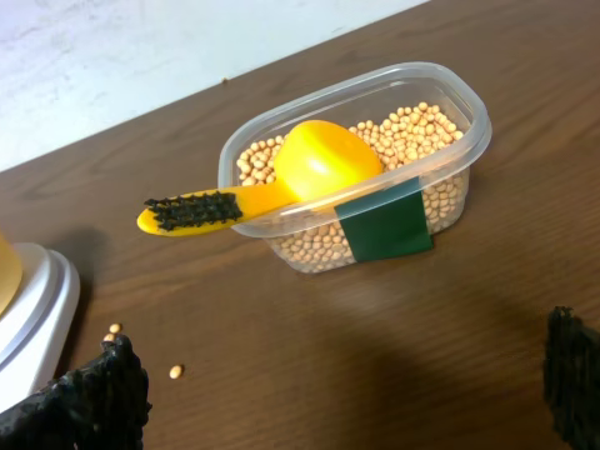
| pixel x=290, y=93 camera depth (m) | 0.47 |
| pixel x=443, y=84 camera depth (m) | 0.25 |
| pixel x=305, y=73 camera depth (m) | 0.49 |
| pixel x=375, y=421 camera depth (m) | 0.19 |
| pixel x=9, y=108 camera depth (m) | 0.55 |
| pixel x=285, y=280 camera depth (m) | 0.28 |
